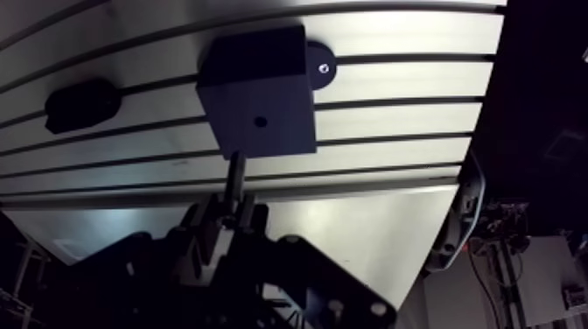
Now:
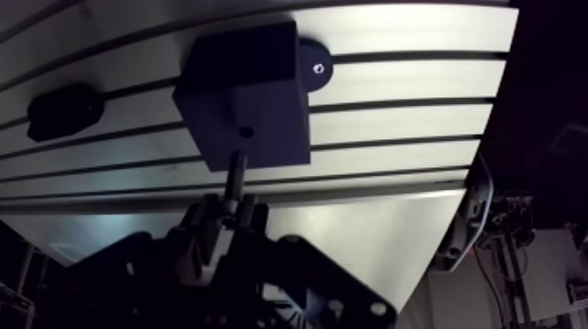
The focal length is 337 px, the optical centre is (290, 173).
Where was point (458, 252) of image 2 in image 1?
[453, 248]
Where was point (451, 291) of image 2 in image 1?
[446, 298]
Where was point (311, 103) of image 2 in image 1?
[315, 101]
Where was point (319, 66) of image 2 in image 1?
[325, 66]
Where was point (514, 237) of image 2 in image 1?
[509, 244]
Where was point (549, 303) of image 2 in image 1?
[545, 308]
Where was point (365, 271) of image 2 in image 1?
[362, 268]
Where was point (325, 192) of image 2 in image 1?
[327, 187]
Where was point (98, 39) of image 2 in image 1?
[121, 37]
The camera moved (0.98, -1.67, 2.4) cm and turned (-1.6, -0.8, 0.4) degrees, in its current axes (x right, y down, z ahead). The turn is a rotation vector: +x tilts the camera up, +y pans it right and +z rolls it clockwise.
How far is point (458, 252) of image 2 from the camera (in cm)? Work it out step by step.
Same point in image 1: (453, 248)
Lens distortion: too large to triangulate
Depth ≈ 45.6 cm
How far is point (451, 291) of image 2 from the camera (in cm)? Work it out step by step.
Same point in image 1: (446, 298)
Lens distortion: too large to triangulate
Depth ≈ 234.6 cm
